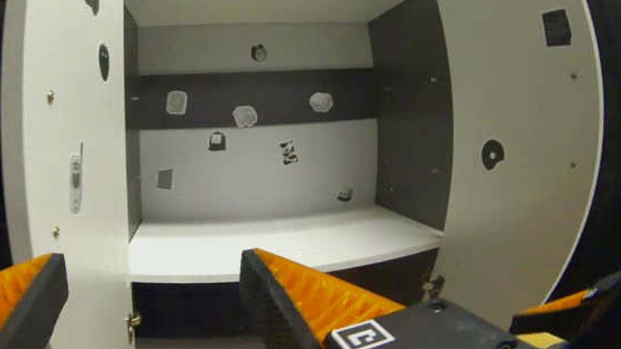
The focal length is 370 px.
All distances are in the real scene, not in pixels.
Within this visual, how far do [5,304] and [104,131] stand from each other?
0.827ft

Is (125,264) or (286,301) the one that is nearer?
(286,301)

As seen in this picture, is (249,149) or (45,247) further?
(249,149)

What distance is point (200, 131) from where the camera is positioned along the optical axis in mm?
652

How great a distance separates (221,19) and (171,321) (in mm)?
643

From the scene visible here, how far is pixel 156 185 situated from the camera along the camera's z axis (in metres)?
0.642

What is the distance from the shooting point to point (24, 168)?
0.459ft

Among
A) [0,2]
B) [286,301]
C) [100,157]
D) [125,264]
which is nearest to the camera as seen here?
[286,301]

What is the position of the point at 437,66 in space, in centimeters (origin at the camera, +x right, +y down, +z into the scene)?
(21.9, -17.1, 54.1)

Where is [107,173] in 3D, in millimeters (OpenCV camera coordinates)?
(-191, 5, 305)

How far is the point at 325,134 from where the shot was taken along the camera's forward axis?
0.742 metres

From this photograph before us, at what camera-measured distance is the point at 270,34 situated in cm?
66.4

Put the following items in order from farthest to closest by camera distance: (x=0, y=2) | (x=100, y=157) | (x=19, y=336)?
(x=0, y=2)
(x=100, y=157)
(x=19, y=336)

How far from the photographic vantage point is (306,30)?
0.689 m

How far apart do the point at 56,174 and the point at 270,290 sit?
16.0cm

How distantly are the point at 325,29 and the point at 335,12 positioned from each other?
0.076 metres

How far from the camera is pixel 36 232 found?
0.156 metres

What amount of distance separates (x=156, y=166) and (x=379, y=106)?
0.473m

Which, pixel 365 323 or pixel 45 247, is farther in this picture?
pixel 45 247

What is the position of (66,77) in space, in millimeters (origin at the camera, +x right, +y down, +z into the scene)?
(-159, -70, 189)

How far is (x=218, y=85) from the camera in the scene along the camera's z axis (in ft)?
2.120

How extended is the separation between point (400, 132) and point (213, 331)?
1.681ft

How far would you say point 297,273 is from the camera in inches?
5.41
